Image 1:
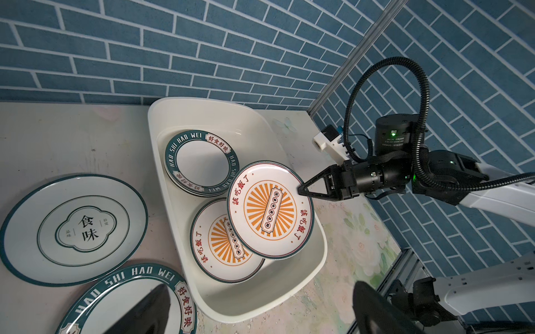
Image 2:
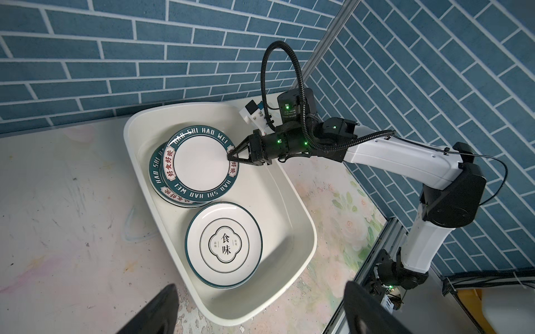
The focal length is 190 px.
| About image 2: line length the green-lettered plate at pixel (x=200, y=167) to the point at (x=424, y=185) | 50.2 centimeters |
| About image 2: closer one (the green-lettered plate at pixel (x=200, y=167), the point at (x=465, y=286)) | The green-lettered plate at pixel (x=200, y=167) |
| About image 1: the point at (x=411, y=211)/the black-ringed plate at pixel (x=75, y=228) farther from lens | The point at (x=411, y=211) |
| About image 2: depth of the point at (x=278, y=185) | 54.5 centimeters |
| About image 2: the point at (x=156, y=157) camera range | 44.9 centimeters |
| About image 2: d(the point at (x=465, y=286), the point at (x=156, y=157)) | 113.9 centimeters |
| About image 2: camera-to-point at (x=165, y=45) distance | 43.3 centimeters |
